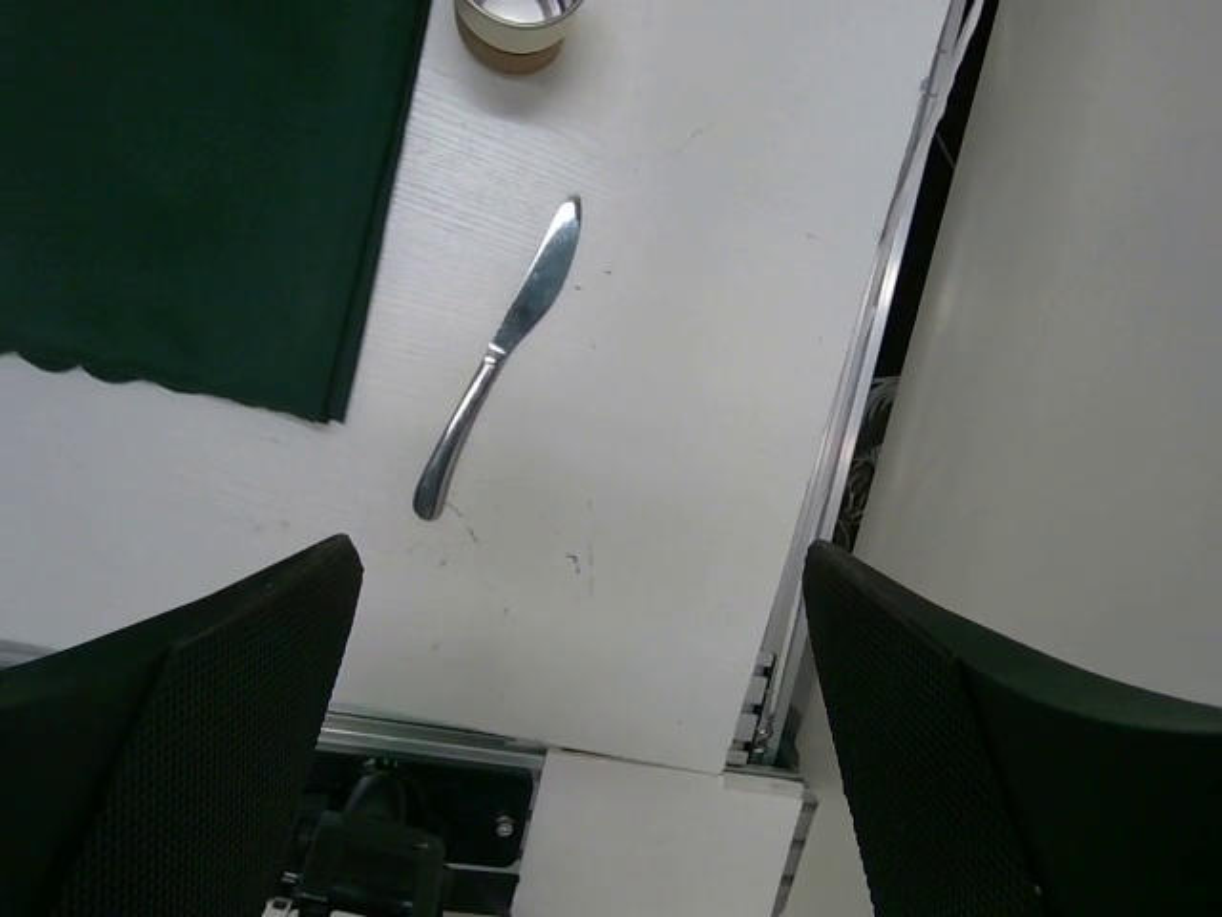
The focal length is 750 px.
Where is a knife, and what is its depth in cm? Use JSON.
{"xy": [554, 258], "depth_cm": 47.3}
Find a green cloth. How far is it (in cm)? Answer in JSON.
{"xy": [201, 153], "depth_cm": 42.6}
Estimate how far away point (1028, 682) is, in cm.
7.8
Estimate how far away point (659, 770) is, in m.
0.529
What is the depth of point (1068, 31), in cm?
46.7
